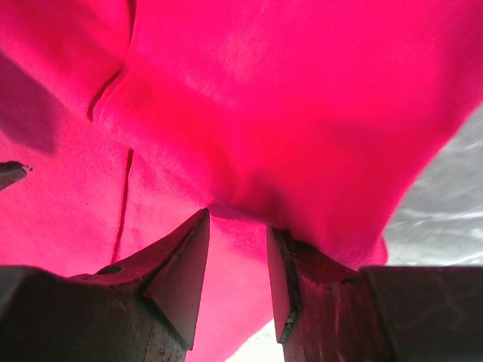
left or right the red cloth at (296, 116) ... right
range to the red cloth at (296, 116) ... 112 mm
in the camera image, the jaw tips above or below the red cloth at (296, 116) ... below
